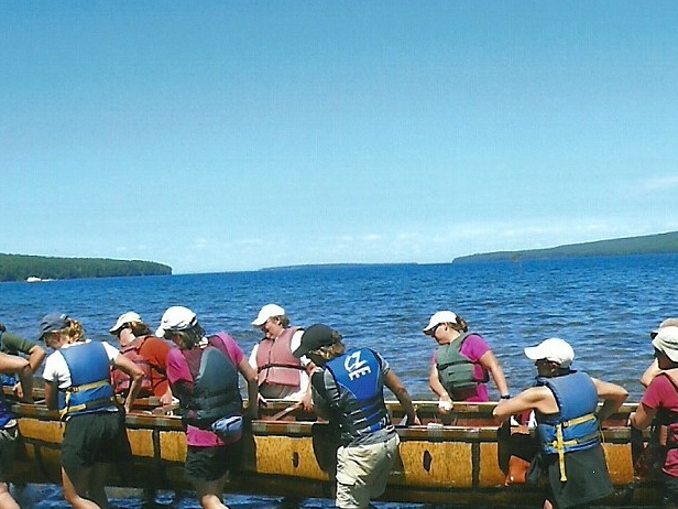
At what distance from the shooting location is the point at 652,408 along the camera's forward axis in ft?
22.8

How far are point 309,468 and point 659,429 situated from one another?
10.8 feet

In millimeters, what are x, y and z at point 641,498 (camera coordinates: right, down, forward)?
(2811, 2277, 8095)

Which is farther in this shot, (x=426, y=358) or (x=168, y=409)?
(x=426, y=358)

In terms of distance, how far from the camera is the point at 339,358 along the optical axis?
7.59 m

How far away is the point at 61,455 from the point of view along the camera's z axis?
821 cm

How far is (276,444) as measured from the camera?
851cm

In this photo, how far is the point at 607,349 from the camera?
25.6m

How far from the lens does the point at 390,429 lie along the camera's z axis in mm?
7802

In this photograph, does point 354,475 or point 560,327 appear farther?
point 560,327

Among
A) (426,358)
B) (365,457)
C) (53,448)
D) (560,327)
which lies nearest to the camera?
(365,457)

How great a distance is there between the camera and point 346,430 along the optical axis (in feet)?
25.0

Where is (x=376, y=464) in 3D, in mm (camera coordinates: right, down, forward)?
(333, 1864, 7587)

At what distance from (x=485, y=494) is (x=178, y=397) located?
3076 millimetres

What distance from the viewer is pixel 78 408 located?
26.4 feet

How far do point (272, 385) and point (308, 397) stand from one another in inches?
59.4

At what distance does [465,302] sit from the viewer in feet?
186

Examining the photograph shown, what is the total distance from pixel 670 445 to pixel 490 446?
1.67 metres

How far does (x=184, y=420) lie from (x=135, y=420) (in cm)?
111

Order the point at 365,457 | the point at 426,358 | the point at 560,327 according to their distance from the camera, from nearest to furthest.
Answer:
the point at 365,457
the point at 426,358
the point at 560,327

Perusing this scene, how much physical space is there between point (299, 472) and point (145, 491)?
9.45ft

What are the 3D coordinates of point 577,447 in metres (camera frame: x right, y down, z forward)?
(1.98, 1.61, 7.20)

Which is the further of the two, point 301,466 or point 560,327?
point 560,327
